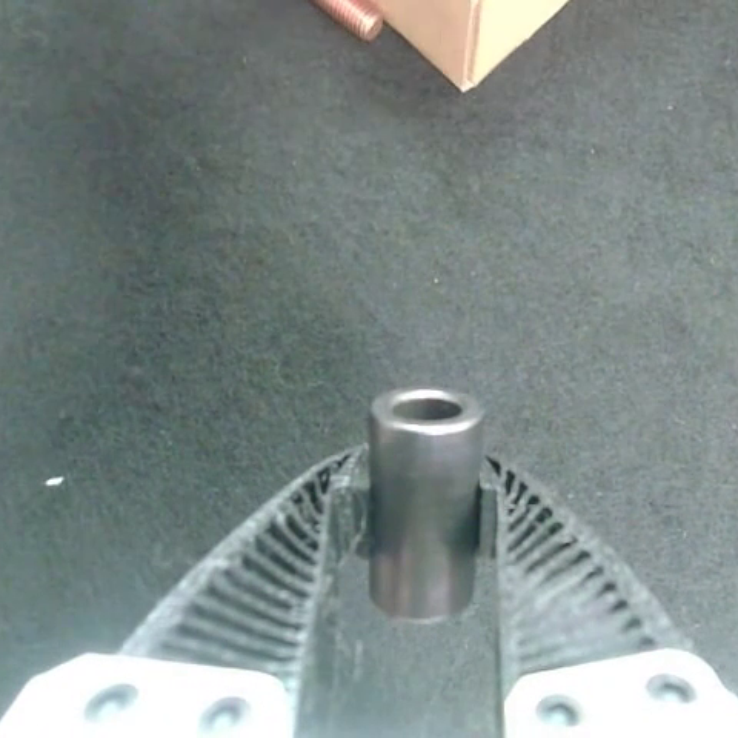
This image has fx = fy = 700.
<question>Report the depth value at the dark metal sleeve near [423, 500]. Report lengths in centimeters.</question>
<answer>Around 11.5 cm.</answer>
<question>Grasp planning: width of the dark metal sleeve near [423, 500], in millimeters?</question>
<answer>Around 18 mm, I'd say.</answer>
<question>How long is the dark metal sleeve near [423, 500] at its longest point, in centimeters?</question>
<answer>Roughly 4.0 cm at its longest.</answer>
